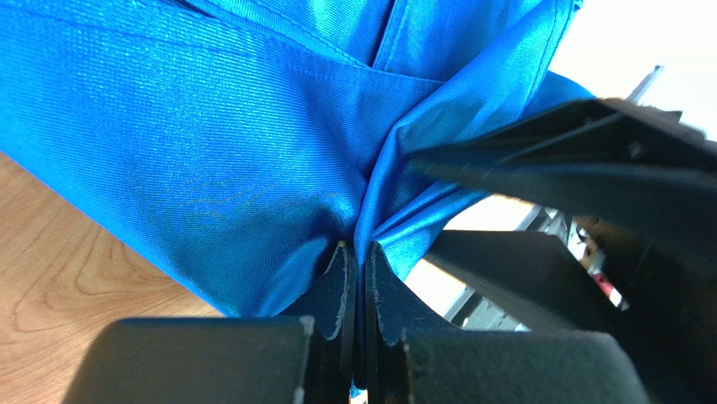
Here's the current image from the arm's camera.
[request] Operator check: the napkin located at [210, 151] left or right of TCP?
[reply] Left.
